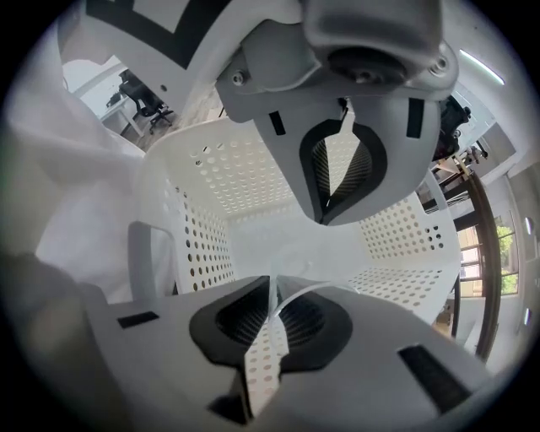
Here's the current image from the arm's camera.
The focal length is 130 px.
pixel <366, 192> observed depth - 9.1 centimeters
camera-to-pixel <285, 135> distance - 8.7 centimeters
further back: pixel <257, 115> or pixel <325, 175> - Pixel <325, 175>
